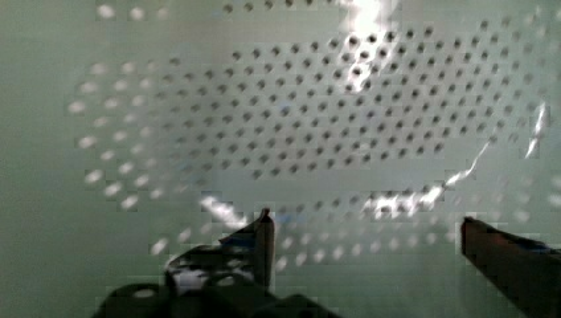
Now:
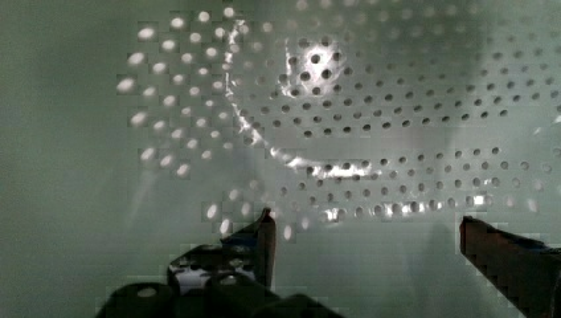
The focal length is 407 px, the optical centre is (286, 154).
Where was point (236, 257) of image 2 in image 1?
on the gripper
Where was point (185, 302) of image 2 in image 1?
on the gripper
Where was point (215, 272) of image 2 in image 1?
on the gripper
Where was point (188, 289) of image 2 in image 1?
on the gripper
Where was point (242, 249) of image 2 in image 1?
on the gripper
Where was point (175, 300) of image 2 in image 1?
on the gripper
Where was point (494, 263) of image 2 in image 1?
on the gripper
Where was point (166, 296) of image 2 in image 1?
on the gripper
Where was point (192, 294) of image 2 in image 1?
on the gripper
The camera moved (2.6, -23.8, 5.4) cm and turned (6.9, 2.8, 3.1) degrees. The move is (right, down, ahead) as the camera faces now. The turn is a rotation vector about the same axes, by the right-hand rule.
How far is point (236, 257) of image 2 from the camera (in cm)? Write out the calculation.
In image 1: it moves with the camera, so can't triangulate
Depth ≈ 11.8 cm
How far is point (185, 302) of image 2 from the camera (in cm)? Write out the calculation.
In image 1: it moves with the camera, so can't triangulate
Depth ≈ 10.1 cm
